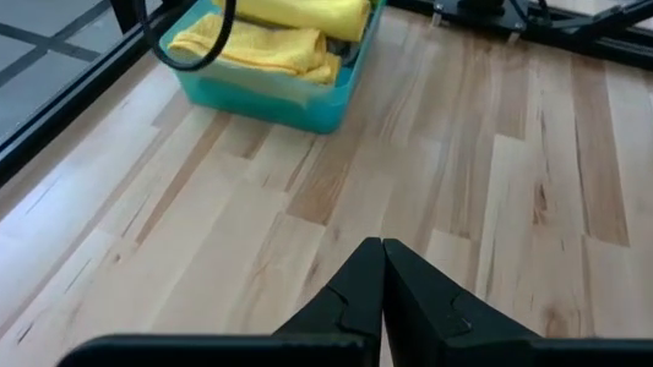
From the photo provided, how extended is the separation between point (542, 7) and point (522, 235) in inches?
13.84

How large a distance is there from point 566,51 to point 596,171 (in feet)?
0.71

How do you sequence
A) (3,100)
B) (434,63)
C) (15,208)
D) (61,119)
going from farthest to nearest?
(3,100) → (434,63) → (61,119) → (15,208)

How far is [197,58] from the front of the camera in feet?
1.23

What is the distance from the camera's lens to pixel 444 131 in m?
0.42

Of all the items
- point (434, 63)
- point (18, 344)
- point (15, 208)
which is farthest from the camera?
point (434, 63)

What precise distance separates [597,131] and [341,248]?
329mm

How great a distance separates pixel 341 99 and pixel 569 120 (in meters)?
0.27

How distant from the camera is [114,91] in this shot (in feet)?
1.43

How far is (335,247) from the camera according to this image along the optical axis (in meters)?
0.33

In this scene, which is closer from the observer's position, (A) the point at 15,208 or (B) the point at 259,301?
(B) the point at 259,301

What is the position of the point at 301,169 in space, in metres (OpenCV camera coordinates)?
(-0.022, -0.013, 0.380)

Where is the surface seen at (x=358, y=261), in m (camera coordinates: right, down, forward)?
(0.007, 0.018, 0.089)

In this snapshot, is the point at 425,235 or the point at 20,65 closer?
the point at 425,235

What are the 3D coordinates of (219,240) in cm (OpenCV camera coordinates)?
(-8.7, 4.7, 33.3)

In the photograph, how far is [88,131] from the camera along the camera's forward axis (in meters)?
0.40

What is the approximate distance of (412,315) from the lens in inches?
2.82

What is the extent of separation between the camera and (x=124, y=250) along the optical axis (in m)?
0.33

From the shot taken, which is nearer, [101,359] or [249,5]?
[101,359]

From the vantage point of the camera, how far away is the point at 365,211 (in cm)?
35.5

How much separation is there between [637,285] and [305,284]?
281mm

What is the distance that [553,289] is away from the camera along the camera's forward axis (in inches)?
12.34

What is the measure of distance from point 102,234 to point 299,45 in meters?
0.24
